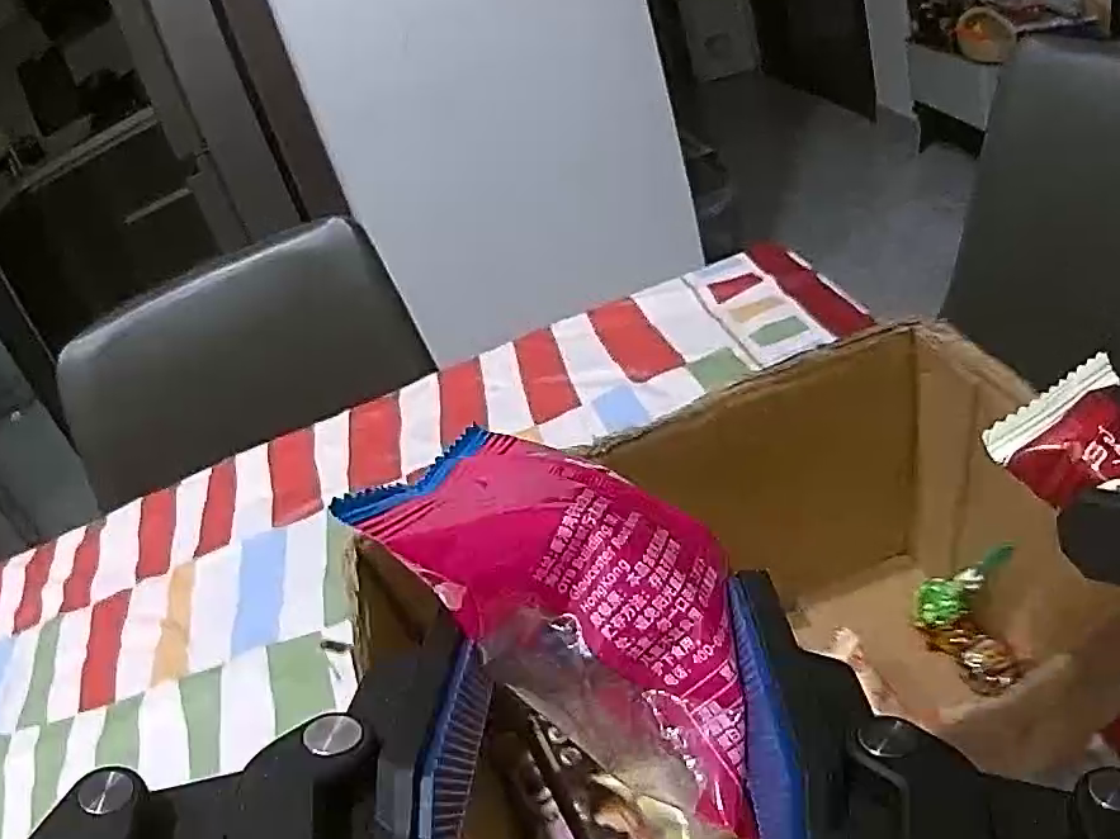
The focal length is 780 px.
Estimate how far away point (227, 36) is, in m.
1.078
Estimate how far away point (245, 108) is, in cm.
118.9
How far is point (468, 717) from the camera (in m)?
0.091
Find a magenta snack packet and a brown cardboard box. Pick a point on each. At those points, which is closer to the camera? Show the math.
Magenta snack packet: pixel (579, 582), depth ≈ 9.9 cm
Brown cardboard box: pixel (840, 473), depth ≈ 31.1 cm
Comparison: 9.9 < 31.1
Closer: magenta snack packet
